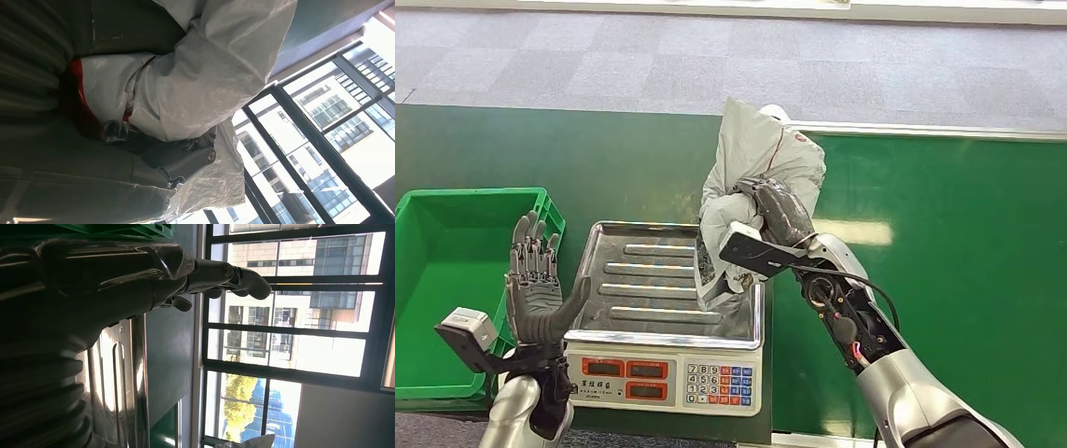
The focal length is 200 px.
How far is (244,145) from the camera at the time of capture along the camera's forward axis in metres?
3.161

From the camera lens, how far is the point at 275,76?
10.377 ft
